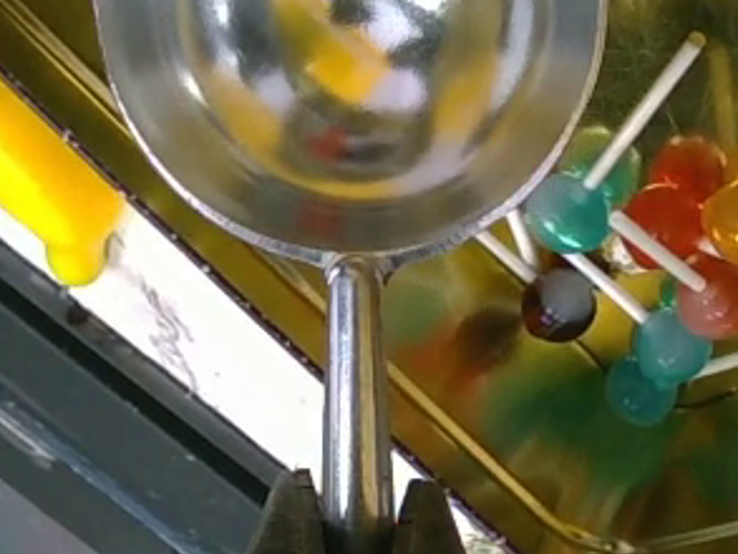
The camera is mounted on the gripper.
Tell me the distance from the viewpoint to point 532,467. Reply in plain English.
Point 532,467 has a depth from the camera of 7.0in.
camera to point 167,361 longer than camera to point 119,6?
yes
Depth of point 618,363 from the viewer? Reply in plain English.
The range from the camera to point 618,363 is 7.6in.
